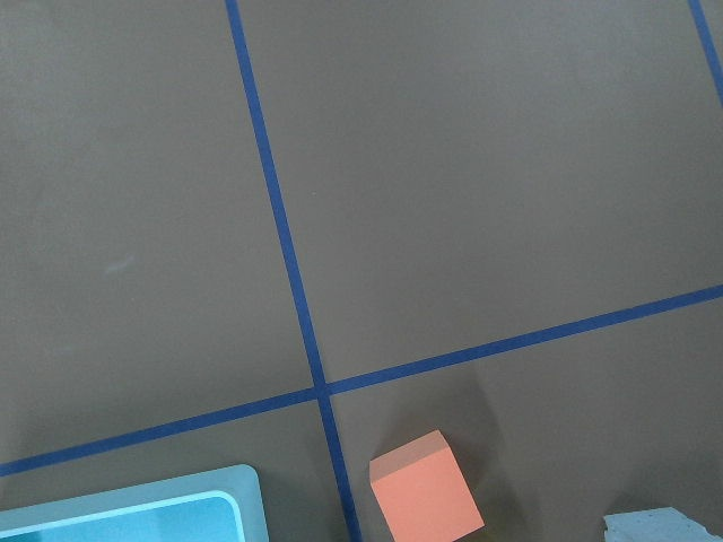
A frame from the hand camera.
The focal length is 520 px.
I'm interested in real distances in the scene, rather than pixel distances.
Q1. Any idea how far point (356, 145) is from point (105, 188)? No need to be exact. Tell me briefly.
A1. Somewhere around 0.22 m.

Q2. Give me the depth of point (194, 87). No need to be exact. Answer in a sentence.
A2. Point (194, 87) sits about 0.46 m away.

Q3. what depth is point (52, 481) at
No need to be exact. Answer in a sentence.
A3. Its depth is about 0.43 m.

Q4. Quick one: depth of point (395, 338)? No need to be exact. Tell me briefly.
A4. Depth: 0.44 m.

Q5. the depth at point (105, 188)? No need to be exact. Answer in a sentence.
A5. The camera is 0.45 m from point (105, 188).

Q6. Tell me the distance between point (109, 427) and point (231, 225). No need to be exact. Answer in a sentence.
A6. It comes to 0.20 m.

Q7. Report the depth value at point (356, 145). No need to be exact. Tell me briefly.
A7. Maybe 0.45 m.

Q8. Distance from point (395, 338) to point (52, 481)? No need to be exact. Answer in a sentence.
A8. It comes to 0.31 m.

